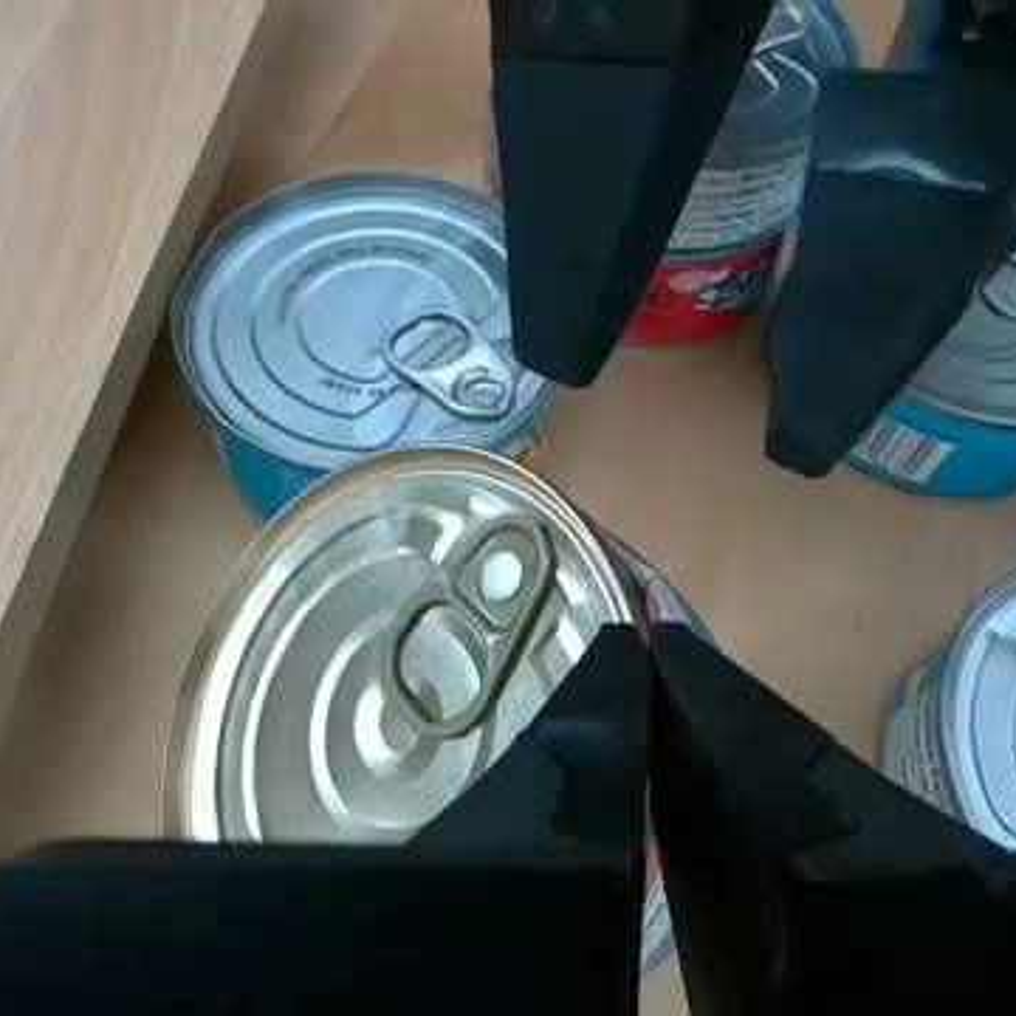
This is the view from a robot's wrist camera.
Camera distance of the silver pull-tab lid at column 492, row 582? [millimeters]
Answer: Its depth is about 129 mm.
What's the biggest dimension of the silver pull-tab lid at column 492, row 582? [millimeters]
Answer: I make the silver pull-tab lid at column 492, row 582 about 33 mm.
